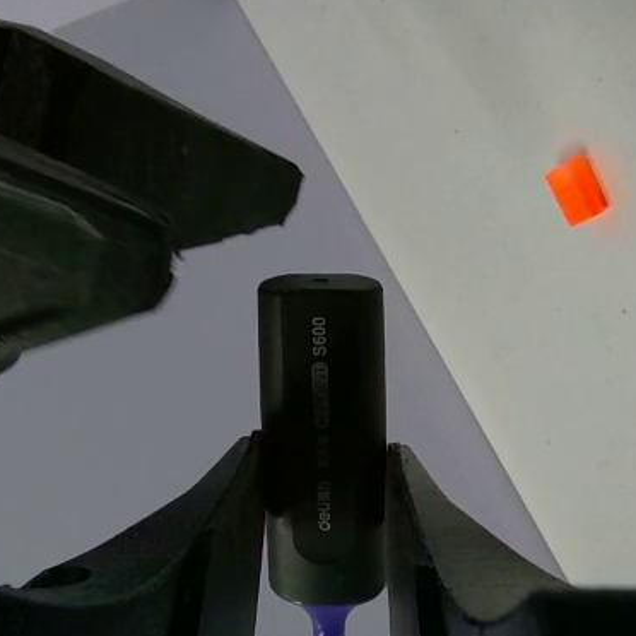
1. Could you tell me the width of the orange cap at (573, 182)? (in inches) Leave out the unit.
0.8
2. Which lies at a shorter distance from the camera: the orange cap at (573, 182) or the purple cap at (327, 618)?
purple cap
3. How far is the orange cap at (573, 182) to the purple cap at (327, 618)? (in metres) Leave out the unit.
0.264
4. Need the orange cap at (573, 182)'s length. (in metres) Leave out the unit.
0.030
